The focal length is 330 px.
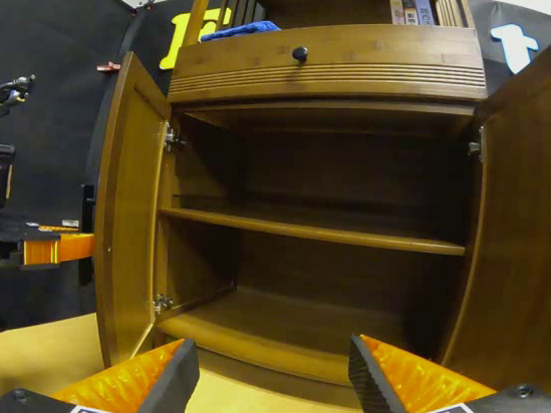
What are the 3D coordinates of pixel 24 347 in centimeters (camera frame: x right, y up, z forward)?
(-61.6, -40.3, 53.4)

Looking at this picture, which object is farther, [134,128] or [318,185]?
[318,185]

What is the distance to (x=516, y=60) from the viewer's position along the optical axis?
28.81 inches

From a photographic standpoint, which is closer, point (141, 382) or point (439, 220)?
point (141, 382)

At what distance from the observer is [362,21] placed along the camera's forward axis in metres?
0.788

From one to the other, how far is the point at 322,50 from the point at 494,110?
0.965 feet

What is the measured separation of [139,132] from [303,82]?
0.274 metres

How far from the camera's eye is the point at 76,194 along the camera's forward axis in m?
1.034

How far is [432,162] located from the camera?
687 mm

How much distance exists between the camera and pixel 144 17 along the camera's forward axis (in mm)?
1109

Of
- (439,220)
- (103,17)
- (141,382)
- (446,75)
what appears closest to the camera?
(141,382)

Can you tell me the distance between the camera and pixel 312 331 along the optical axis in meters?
0.673

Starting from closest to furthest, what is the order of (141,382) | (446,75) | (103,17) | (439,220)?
(141,382) → (446,75) → (439,220) → (103,17)

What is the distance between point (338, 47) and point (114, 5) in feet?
3.847

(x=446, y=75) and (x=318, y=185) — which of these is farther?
(x=318, y=185)

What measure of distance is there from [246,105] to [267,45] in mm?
135

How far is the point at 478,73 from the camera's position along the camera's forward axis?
0.366 meters

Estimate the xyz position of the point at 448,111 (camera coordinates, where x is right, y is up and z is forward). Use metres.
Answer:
(0.252, 0.154, 0.400)

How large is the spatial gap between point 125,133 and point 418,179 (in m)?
0.621

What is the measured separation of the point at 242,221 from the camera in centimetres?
52.3

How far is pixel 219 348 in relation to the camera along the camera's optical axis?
0.562 metres

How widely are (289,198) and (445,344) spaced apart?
20.88 inches

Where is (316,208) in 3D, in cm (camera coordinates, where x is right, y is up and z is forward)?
(10.1, -0.5, 77.8)
